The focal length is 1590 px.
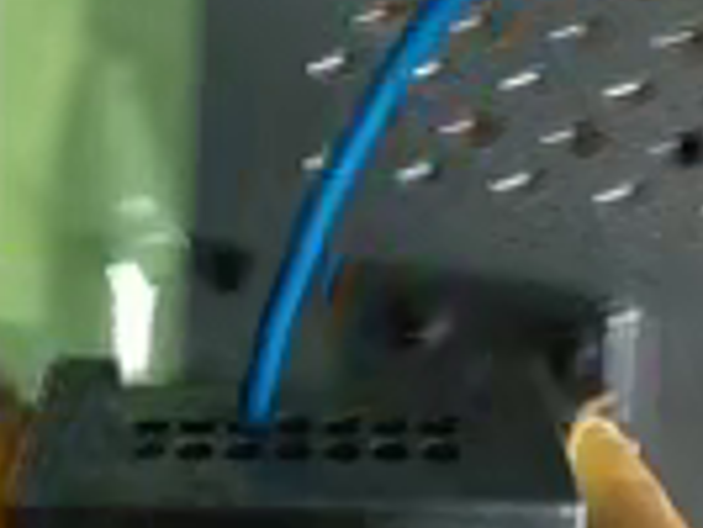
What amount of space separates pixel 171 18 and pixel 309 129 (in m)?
0.038

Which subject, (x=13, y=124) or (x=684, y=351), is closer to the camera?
(x=684, y=351)

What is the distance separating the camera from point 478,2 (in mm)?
310

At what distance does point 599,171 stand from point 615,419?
0.048m

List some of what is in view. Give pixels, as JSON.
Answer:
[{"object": "connector", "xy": [303, 493]}]

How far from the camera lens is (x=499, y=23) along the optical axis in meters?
0.309

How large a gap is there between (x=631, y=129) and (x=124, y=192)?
0.108 meters

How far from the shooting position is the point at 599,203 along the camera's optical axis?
1.006 ft

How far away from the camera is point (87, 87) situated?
340 millimetres

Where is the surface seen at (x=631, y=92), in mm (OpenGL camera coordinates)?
(53, 32, -302)

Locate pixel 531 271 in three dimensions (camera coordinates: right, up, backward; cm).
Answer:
(3.5, -0.2, -31.2)

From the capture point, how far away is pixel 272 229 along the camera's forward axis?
1.085 ft

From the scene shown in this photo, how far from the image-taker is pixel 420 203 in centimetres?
31.9

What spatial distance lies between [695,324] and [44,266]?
0.139 metres

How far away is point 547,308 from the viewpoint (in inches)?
12.27

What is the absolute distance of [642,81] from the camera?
302 mm
